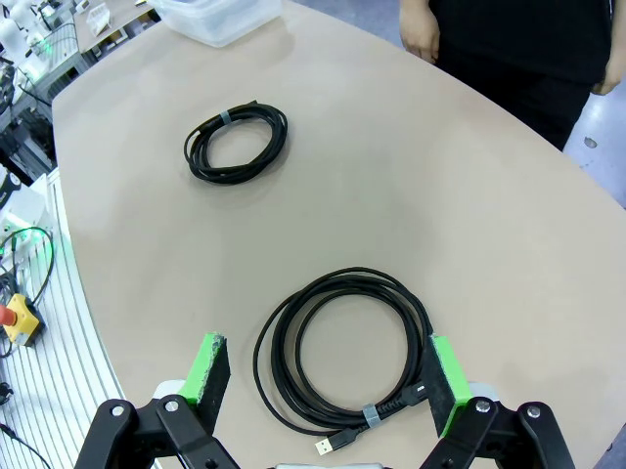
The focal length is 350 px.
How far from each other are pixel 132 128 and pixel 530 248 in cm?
61.8

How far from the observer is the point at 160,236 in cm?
41.5

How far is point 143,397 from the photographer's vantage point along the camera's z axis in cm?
32.4

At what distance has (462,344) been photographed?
0.985ft

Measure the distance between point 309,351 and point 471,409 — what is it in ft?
0.818

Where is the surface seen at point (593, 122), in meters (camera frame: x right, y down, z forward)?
(1.542, -0.662, 1.435)

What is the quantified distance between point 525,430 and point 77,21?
2.597 meters

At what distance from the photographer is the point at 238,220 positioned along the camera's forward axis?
405 mm

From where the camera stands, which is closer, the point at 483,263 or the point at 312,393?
the point at 312,393

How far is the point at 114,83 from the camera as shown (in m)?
0.635

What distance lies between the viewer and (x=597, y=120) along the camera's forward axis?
1438 mm

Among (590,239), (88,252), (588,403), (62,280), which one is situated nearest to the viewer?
(588,403)

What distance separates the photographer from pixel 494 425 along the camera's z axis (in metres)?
0.084

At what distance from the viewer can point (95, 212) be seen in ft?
1.509

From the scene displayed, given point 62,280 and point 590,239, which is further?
point 62,280

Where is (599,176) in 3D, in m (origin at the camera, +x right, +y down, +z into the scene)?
(1.369, -0.317, 1.285)

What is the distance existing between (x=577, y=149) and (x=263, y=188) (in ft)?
5.650

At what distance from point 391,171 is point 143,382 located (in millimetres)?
369

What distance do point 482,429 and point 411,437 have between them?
0.762 feet

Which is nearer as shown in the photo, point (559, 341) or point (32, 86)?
point (559, 341)

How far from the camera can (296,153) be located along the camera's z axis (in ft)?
1.430

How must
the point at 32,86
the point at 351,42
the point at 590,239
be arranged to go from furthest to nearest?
1. the point at 32,86
2. the point at 351,42
3. the point at 590,239

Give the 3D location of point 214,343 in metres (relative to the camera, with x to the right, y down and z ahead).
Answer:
(-0.036, 0.037, 0.122)
